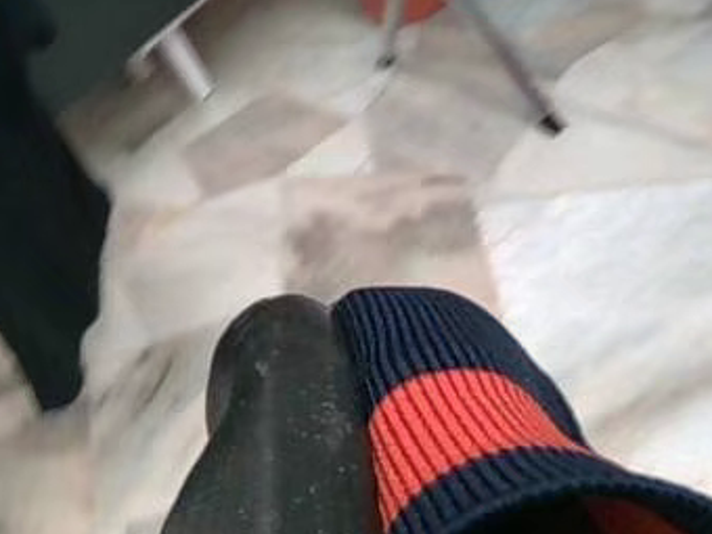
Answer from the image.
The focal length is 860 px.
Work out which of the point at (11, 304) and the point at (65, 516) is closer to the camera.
point at (11, 304)
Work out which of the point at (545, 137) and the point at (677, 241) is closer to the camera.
point at (677, 241)
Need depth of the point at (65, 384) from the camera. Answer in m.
1.09
